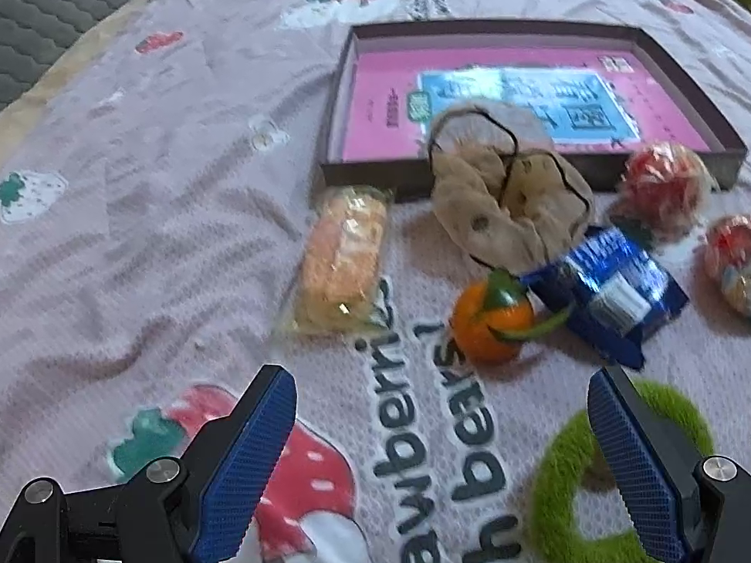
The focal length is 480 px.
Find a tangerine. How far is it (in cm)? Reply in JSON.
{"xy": [493, 324], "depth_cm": 20.4}
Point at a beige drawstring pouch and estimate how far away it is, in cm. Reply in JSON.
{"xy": [509, 204], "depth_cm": 26.1}
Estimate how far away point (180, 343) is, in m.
0.212
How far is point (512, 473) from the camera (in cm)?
17.3
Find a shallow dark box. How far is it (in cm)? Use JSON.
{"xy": [709, 119], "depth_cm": 34.0}
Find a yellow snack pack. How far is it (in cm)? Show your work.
Position in the image: (343, 262)
Endpoints: (303, 257), (381, 267)
Size in the image = √((381 - 303)² + (267 - 257)²) = 79 px
Real size ≈ 4.1 cm
Depth = focal length · real size / size in the image = 480 · 4.1 / 79 = 24.9 cm
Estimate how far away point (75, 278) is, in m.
0.237
